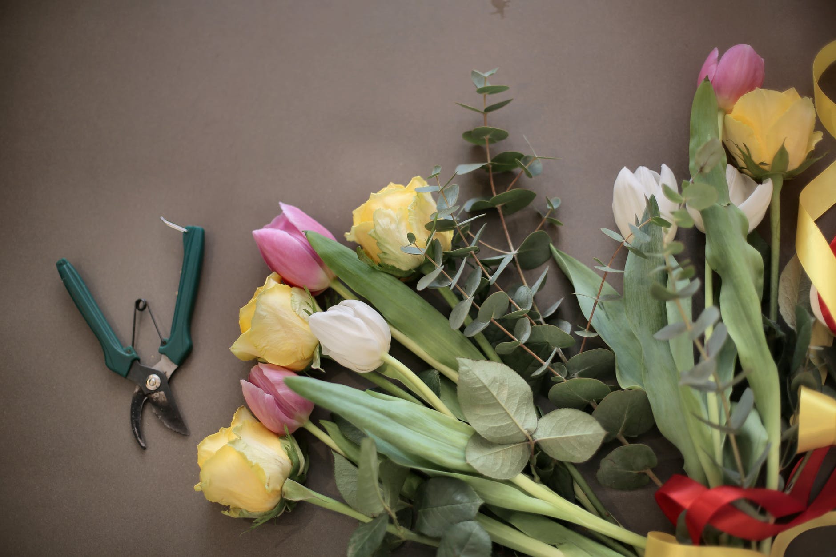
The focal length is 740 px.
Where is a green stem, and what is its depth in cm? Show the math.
Location: (774, 247)
Edges: (773, 319), (776, 174)
Apparent span = √((776 − 773)² + (319 − 174)²) = 145 px
Real span ≈ 10.2 cm
Distance = focal length × real span ÷ apparent span = 740 × 10.2 ÷ 145 = 52.1 cm
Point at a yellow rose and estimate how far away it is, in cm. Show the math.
Location: (246, 466)
Edges: (206, 497), (289, 437)
Apparent span = √((289 − 206)² + (497 − 437)²) = 102 px
Real span ≈ 6.9 cm
Distance = focal length × real span ÷ apparent span = 740 × 6.9 ÷ 102 = 50.1 cm
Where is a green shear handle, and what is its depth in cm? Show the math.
Location: (185, 297)
Edges: (174, 362), (196, 226)
Apparent span = √((196 − 174)² + (362 − 226)²) = 138 px
Real span ≈ 10.8 cm
Distance = focal length × real span ÷ apparent span = 740 × 10.8 ÷ 138 = 57.9 cm
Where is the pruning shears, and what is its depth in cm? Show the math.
Location: (168, 345)
Edges: (143, 447), (161, 217)
Apparent span = √((161 − 143)² + (447 − 217)²) = 231 px
Real span ≈ 18.1 cm
Distance = focal length × real span ÷ apparent span = 740 × 18.1 ÷ 231 = 58.0 cm
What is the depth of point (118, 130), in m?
0.627
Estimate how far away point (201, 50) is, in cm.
63.2
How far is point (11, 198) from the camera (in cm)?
62.3
